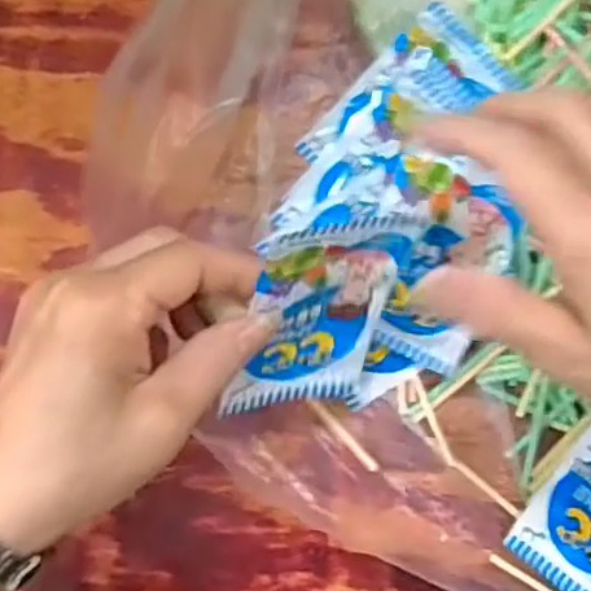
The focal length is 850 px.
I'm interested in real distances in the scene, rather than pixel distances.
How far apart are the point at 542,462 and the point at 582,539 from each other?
0.041m

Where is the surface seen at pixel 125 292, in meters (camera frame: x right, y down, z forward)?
(-0.053, -0.001, 0.276)

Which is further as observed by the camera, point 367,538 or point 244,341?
point 367,538

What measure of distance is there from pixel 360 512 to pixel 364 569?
0.028 metres

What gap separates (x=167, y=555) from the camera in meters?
0.428

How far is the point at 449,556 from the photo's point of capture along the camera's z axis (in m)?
0.417

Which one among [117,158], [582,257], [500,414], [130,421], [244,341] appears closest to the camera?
[582,257]

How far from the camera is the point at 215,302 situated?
12.82 inches

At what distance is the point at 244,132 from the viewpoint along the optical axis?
17.27 inches

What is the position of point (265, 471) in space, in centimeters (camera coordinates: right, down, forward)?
(-1.3, 8.1, 40.2)

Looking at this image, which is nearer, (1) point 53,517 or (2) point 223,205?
(1) point 53,517

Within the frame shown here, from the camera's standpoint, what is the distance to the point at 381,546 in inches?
16.55

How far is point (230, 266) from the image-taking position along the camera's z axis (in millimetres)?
312

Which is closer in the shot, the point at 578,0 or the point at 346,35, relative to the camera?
the point at 578,0

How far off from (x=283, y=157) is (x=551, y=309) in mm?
211

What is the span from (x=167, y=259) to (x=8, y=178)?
0.196 metres

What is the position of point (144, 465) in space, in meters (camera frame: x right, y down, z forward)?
(-0.049, 0.056, 0.288)

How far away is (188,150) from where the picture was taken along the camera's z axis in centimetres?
38.4

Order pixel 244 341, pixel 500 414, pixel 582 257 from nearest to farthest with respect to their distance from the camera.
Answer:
pixel 582 257 < pixel 244 341 < pixel 500 414

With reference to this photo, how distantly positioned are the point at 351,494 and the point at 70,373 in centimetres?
19.2

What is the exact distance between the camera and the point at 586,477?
1.302 feet

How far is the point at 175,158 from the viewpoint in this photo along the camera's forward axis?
383mm

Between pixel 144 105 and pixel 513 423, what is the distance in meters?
0.227
